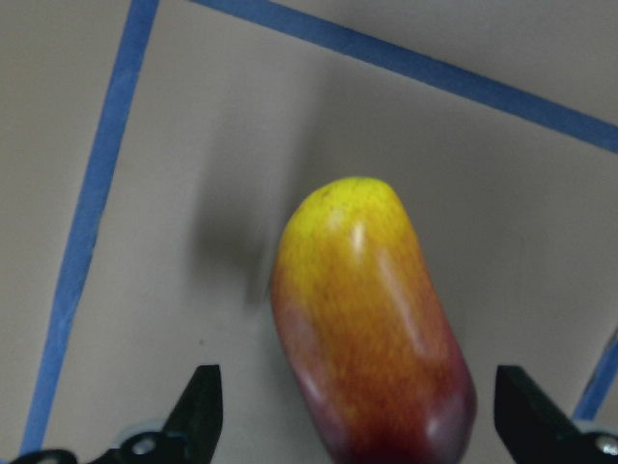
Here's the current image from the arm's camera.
Prompt: what depth is pixel x=286, y=365 at
Give it in centimetres.
Response: ~21.3 centimetres.

Prompt: What's the distance to the smooth red-to-yellow oval mango at pixel x=371, y=337 from the camera position (centimetres)?
Response: ~15.0 centimetres.

Prompt: Which one's nearer, pixel x=542, y=331 or pixel x=247, y=15?
Response: Pixel x=247, y=15.

Prompt: Identify whichever of pixel x=75, y=350 and pixel x=544, y=418 lies farther from the camera.
Response: Pixel x=75, y=350.

Prompt: Guess how far pixel x=570, y=150 is from the lens. Give it in centimetres.
Response: ~19.1 centimetres.

